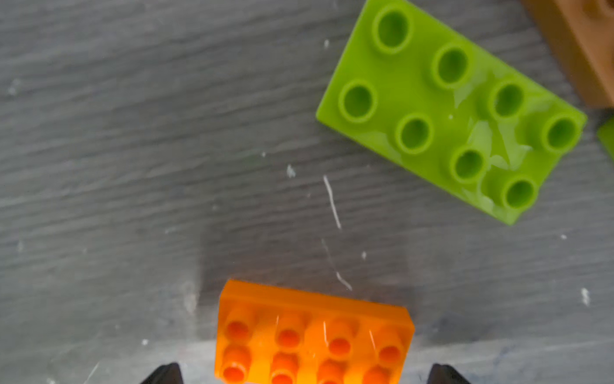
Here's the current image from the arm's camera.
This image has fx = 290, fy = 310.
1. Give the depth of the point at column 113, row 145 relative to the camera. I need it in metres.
0.090
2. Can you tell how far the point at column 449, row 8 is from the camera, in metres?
0.076
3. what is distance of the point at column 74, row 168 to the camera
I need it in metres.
0.092
